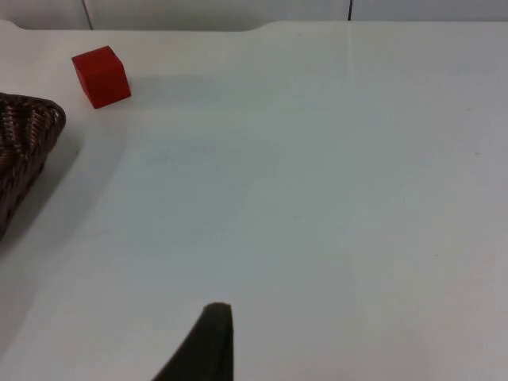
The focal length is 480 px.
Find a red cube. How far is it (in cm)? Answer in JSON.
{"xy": [99, 69], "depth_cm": 57.9}
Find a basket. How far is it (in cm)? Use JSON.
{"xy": [32, 122], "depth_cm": 51.9}
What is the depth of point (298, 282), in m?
0.44
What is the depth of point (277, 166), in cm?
53.5
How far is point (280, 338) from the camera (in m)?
0.41
